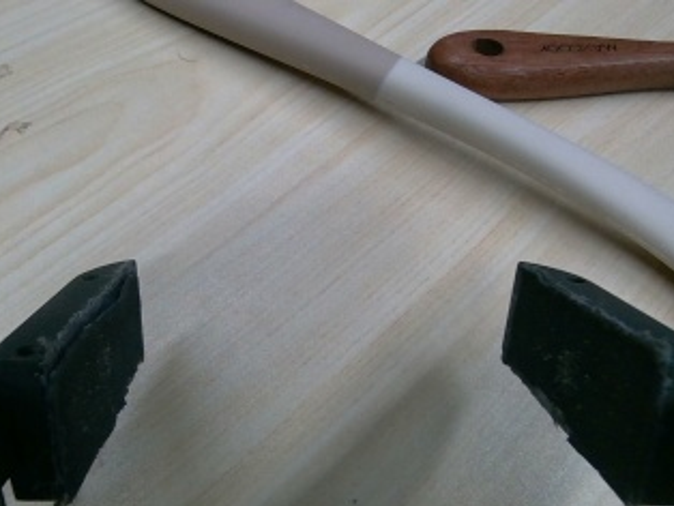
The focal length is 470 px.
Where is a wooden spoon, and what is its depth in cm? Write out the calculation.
Location: (602, 65)
Edge pixels: (579, 37), (579, 95)
Apparent span = 95 - 37 = 58 px
Actual span: about 1.8 cm
Distance = focal length * actual span / apparent span = 470 * 1.8 / 58 = 14.6 cm
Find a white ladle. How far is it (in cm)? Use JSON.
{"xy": [516, 140], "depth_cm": 12.6}
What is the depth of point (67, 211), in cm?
12.9
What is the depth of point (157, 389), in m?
0.108
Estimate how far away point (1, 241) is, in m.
0.124
